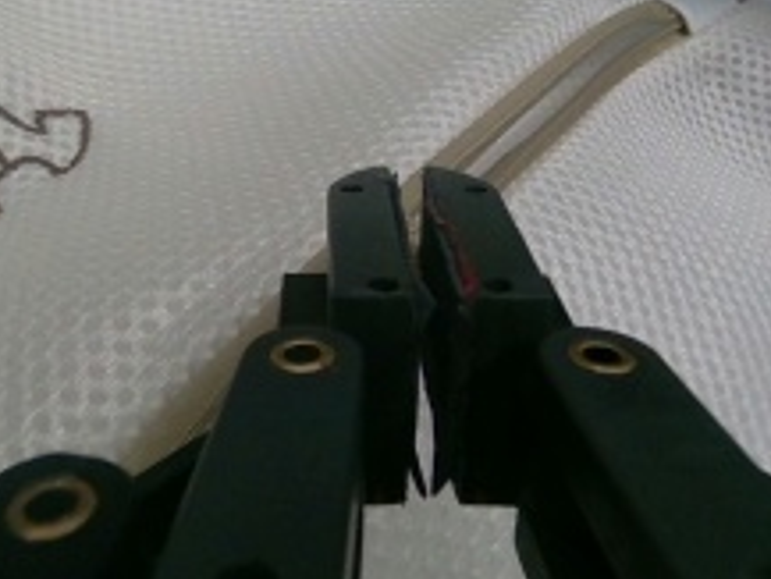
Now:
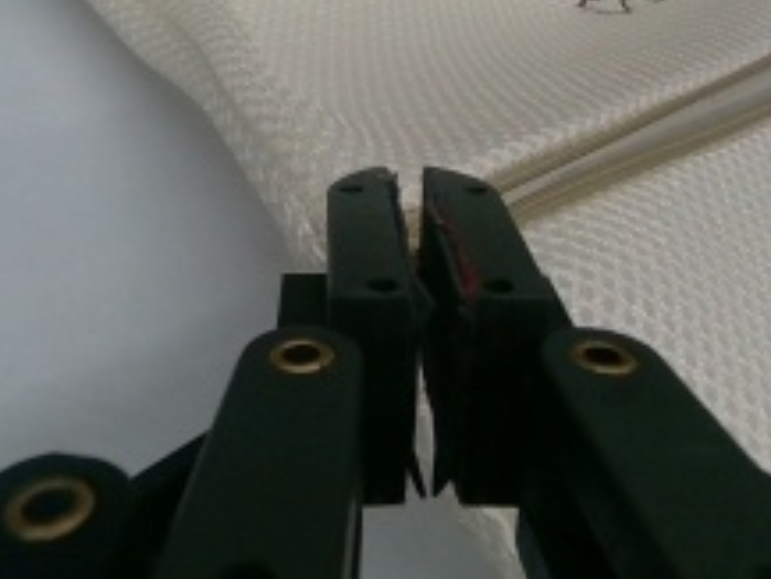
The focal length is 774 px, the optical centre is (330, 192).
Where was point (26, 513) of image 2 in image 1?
on the gripper
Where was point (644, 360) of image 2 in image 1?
on the gripper
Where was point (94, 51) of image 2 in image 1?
out of view
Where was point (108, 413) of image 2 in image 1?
out of view
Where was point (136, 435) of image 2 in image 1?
out of view
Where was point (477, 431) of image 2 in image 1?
on the gripper
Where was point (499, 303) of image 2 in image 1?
on the gripper
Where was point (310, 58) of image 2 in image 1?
out of view
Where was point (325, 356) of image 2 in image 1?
on the gripper
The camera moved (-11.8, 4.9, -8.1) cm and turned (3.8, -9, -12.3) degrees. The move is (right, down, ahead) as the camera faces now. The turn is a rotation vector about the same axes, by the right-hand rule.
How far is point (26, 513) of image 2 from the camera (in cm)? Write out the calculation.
Match in image 1: it moves with the camera, so can't triangulate
Estimated depth ≈ 5.9 cm
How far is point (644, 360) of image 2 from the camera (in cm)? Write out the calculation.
Match in image 1: it moves with the camera, so can't triangulate
Estimated depth ≈ 7.2 cm
